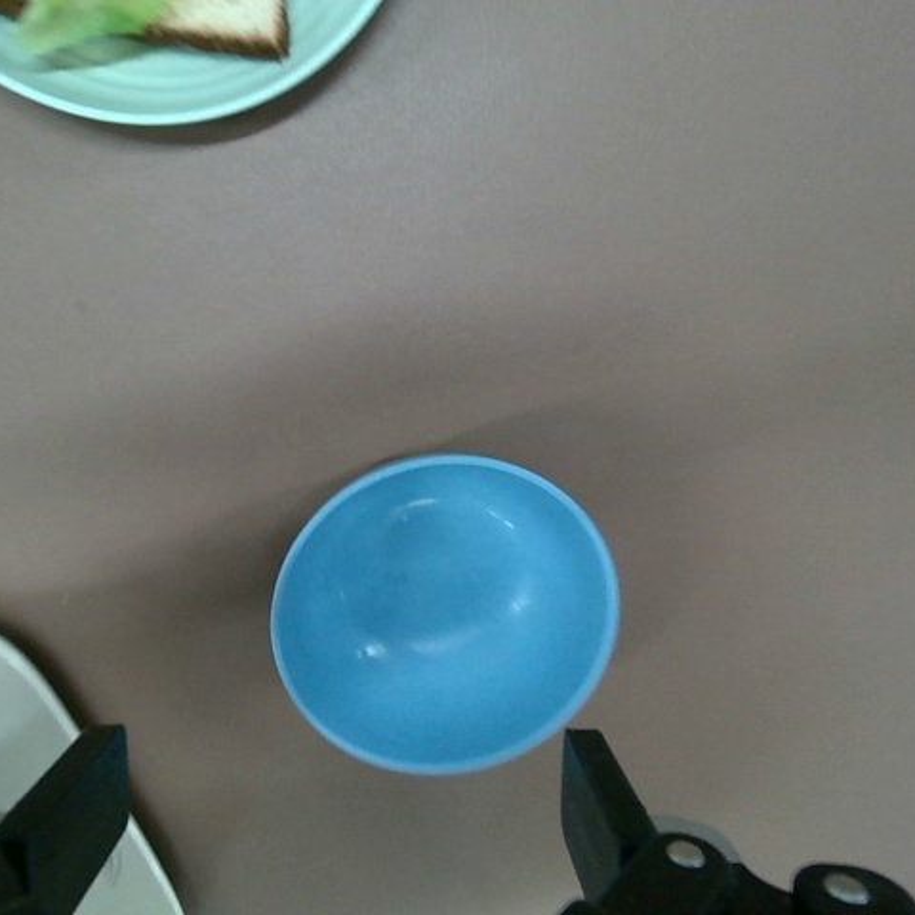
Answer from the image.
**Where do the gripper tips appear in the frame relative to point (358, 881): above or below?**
above

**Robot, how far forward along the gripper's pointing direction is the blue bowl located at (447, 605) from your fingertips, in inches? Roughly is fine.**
6 in

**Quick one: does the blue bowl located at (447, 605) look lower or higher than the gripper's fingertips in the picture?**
higher

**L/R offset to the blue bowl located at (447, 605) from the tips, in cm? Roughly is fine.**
3 cm right

